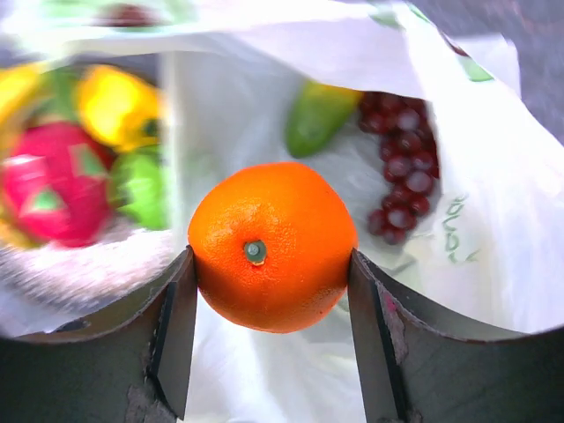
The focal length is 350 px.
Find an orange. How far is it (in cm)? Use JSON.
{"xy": [269, 248], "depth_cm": 13.2}
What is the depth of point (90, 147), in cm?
31.1
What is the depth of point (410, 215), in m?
0.32
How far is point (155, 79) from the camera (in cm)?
38.3
